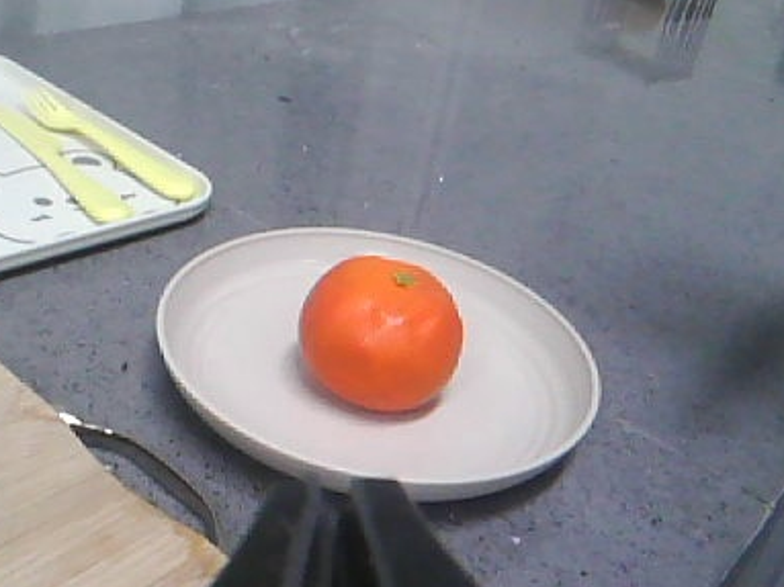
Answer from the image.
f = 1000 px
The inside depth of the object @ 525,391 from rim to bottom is 0.024 m.
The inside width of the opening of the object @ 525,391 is 0.187 m.
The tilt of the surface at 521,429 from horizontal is 16 degrees.
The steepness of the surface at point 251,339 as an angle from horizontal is 9 degrees.
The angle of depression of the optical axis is 29 degrees.
